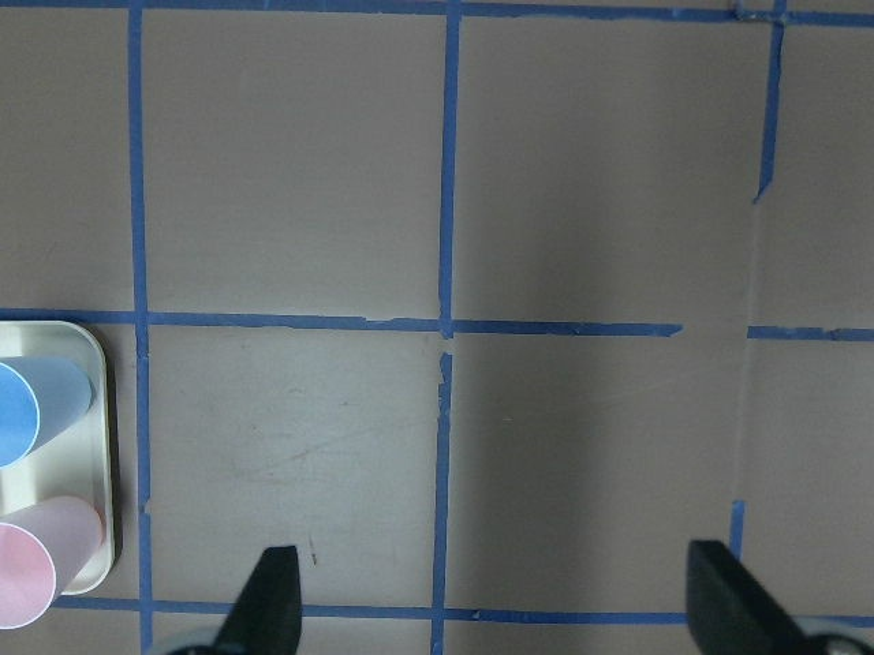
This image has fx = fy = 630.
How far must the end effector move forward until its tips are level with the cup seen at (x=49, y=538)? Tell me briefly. 26.4 centimetres forward.
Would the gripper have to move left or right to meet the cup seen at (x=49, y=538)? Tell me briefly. Left, no doubt.
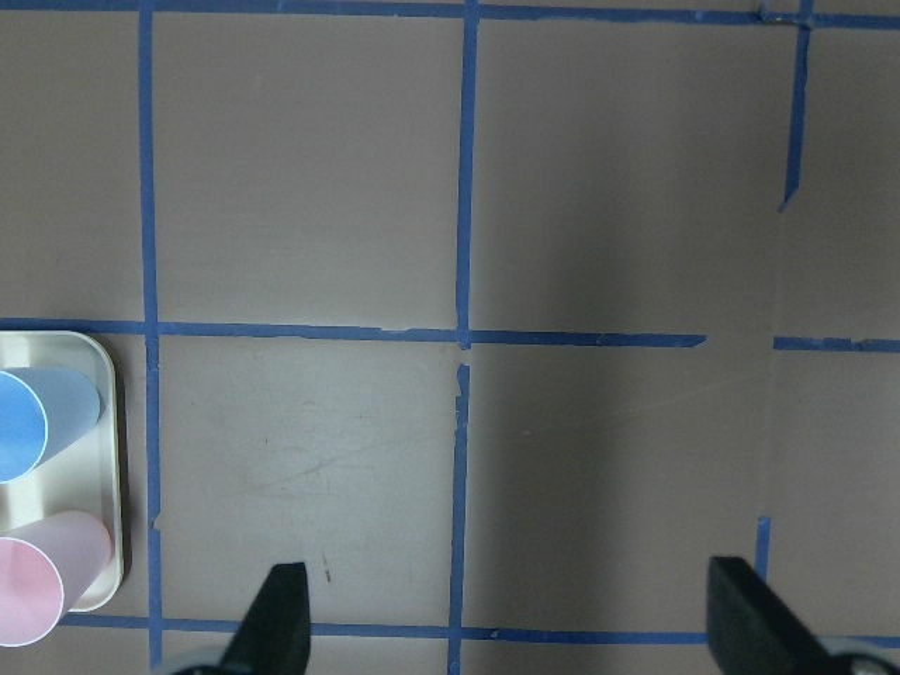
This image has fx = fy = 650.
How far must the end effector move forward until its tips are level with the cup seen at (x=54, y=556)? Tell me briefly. 26.3 centimetres forward.
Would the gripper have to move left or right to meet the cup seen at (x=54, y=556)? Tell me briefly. Left, no doubt.
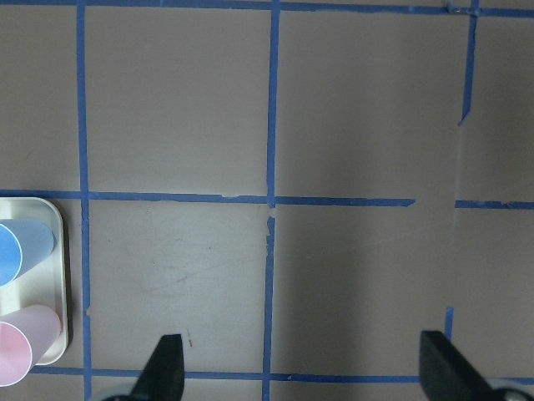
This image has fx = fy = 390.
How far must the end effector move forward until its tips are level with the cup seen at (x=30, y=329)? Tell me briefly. 26.8 centimetres forward.
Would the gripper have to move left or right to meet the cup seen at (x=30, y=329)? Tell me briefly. Left, no doubt.
